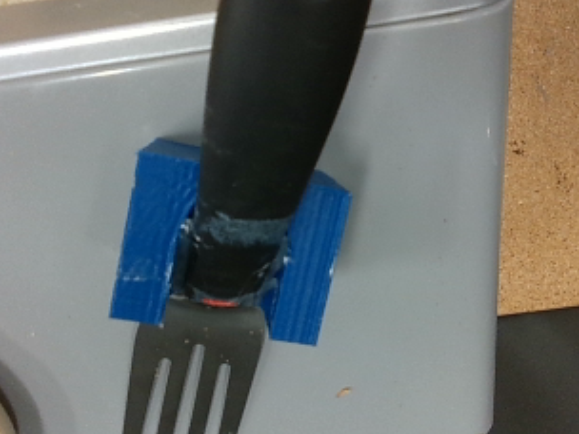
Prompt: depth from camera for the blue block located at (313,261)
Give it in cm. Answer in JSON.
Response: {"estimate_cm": 14.0}

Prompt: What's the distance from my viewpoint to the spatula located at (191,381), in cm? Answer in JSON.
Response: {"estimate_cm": 20.9}

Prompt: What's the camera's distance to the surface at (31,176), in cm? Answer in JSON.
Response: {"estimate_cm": 17.0}

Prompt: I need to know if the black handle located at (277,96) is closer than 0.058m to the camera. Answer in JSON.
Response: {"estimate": false}

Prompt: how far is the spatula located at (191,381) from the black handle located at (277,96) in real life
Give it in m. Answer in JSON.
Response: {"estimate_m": 0.138}

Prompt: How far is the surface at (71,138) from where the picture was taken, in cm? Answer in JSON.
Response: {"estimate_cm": 16.5}

